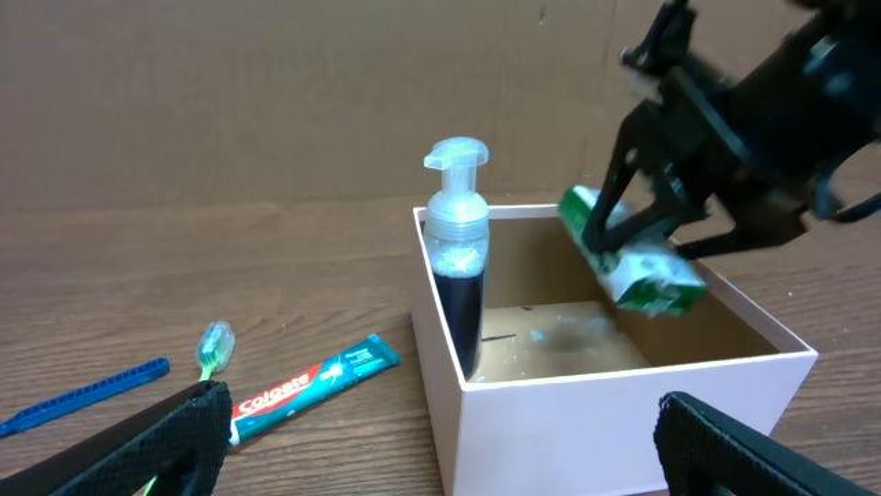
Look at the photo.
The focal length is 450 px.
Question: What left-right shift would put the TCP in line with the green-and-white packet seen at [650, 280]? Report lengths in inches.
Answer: Looks like 4.4in right.

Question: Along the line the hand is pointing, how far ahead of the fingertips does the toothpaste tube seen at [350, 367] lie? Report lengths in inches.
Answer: Roughly 7.1in.

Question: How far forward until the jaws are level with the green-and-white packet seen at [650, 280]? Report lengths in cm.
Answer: 13.7cm or so.

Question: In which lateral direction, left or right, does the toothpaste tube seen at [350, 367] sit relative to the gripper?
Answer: Left for the toothpaste tube seen at [350, 367].

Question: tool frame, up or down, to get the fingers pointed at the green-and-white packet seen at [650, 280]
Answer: Shift down.

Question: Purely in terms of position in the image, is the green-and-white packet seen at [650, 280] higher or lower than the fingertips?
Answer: The green-and-white packet seen at [650, 280] is higher in the image.

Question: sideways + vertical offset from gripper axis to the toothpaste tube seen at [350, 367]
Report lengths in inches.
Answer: You'd move 2.6in left and 5.7in down.

